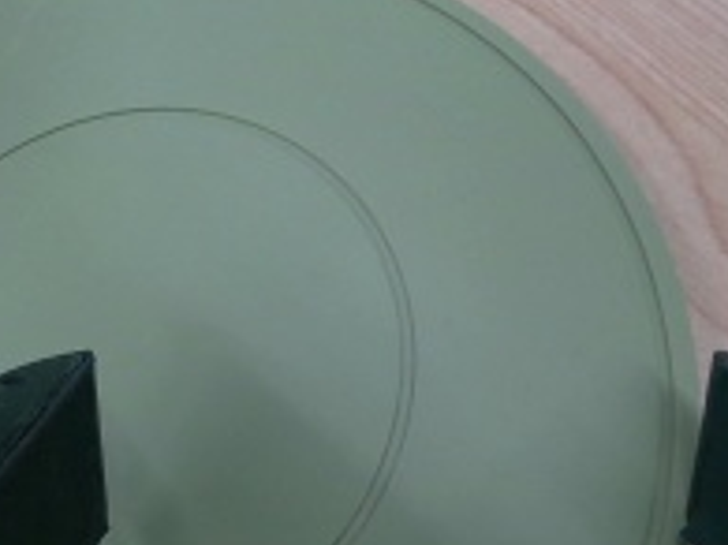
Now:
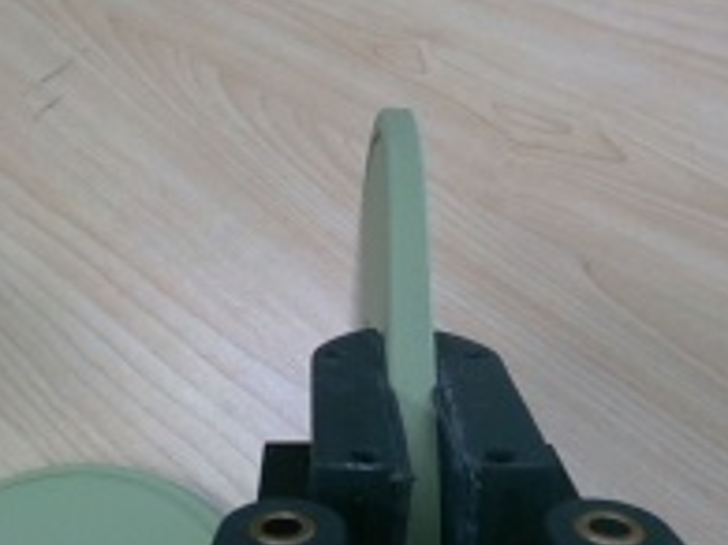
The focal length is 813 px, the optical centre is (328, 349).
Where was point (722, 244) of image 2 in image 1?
out of view
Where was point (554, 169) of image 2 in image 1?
out of view
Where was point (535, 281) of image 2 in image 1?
out of view
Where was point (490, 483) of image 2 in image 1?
on the gripper
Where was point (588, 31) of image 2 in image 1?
out of view
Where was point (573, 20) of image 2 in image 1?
out of view
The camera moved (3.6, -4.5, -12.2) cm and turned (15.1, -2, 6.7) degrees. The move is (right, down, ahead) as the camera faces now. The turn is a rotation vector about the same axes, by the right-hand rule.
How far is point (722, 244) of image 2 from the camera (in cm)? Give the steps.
Same point in image 1: out of view, so can't triangulate
Estimated depth ~ 27.9 cm
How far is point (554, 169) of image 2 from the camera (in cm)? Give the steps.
Same point in image 1: out of view, so can't triangulate
Estimated depth ~ 31.2 cm
